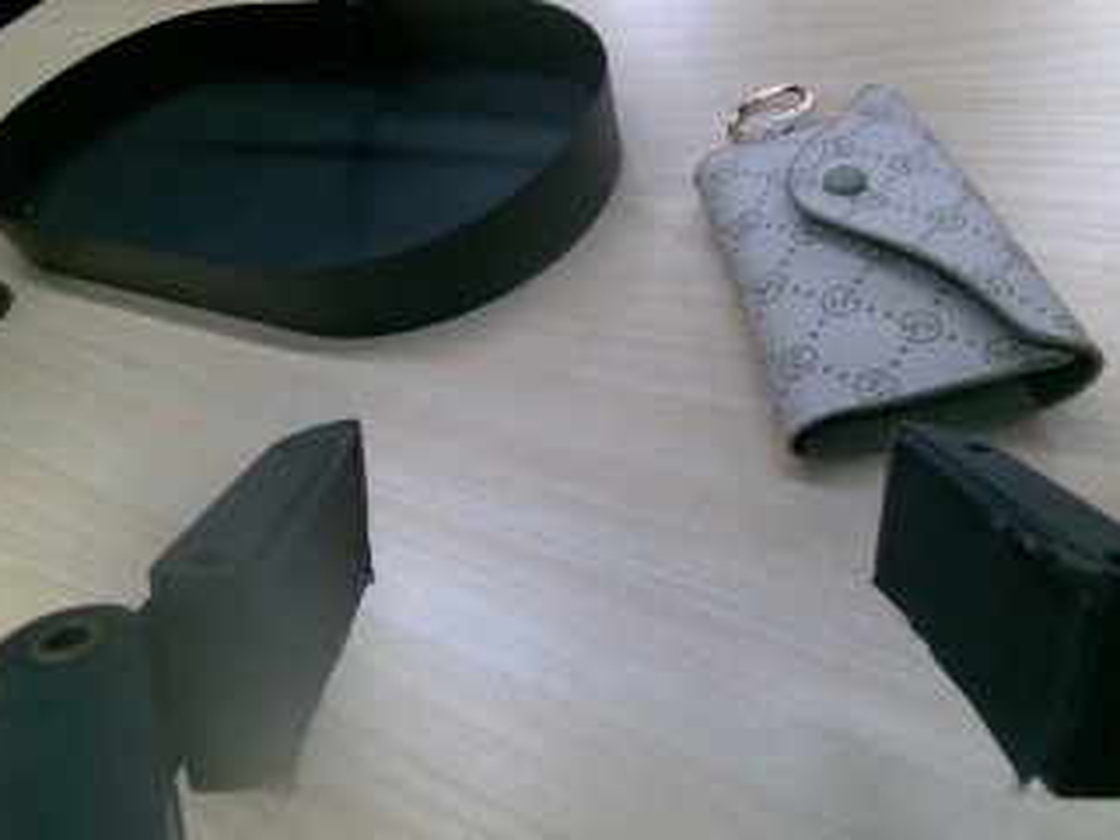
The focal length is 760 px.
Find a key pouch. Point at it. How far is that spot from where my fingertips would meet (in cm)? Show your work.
Where the fingertips would meet: pixel (615, 463), depth ≈ 11.2 cm
Key pouch: pixel (915, 323), depth ≈ 16.7 cm
Forward = object depth - fingertip depth = 16.7 - 11.2 = 5.5 cm
Right of the fingertips ≈ 7.0 cm
Down from the fingertips ≈ -2.8 cm
Total distance = √(forward² + right² + down²) = √(5.5² + 7.0² + (-2.8)²) = 9.3 cm
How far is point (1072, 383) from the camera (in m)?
0.161
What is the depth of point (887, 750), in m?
0.137
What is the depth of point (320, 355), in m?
0.238
